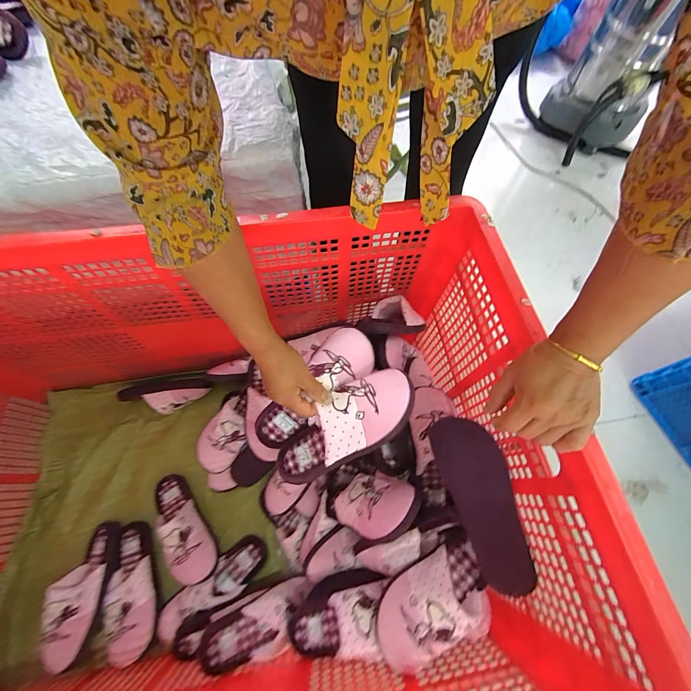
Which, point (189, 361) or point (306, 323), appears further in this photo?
point (189, 361)

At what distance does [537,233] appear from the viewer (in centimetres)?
158.9

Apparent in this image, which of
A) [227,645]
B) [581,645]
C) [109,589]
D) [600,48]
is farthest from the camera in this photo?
[600,48]

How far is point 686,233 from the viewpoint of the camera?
0.217 metres

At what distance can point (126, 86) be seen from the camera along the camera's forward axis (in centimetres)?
20.5

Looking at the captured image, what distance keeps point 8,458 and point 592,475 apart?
1072mm

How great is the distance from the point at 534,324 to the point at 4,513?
1.069 metres

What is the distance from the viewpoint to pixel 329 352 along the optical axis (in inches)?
19.13

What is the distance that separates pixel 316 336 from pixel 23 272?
500 millimetres

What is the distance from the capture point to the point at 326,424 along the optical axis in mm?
433

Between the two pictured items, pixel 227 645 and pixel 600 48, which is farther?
pixel 600 48

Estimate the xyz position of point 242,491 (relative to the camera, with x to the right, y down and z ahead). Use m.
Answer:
(-0.254, 0.358, 0.752)

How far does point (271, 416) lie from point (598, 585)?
0.463m

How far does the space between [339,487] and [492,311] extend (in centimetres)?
49.7

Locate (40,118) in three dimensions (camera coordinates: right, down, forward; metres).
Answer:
(-0.535, -0.398, 0.536)

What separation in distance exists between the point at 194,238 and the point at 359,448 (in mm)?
335

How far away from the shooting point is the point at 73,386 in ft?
2.585

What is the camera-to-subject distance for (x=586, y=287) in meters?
0.301

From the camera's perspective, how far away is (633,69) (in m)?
1.112

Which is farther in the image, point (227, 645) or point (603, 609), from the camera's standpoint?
point (227, 645)

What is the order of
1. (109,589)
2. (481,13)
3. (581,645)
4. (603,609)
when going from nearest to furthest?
(481,13) → (603,609) → (581,645) → (109,589)

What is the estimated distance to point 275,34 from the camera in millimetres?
219

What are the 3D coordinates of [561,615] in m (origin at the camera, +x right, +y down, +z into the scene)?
(0.278, 0.348, 0.395)
